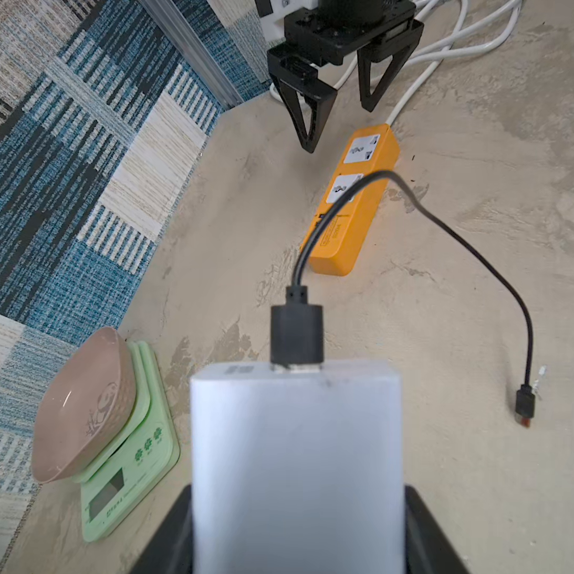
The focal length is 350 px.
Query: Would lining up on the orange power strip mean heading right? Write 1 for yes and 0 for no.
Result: 1
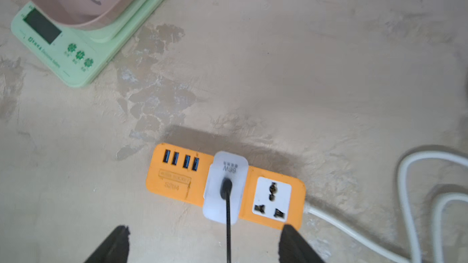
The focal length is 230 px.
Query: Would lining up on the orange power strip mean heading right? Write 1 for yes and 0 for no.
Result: 0
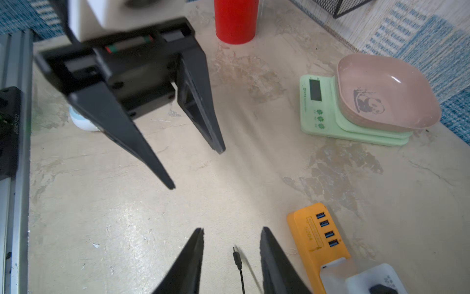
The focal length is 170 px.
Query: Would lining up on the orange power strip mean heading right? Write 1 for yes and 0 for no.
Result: 1
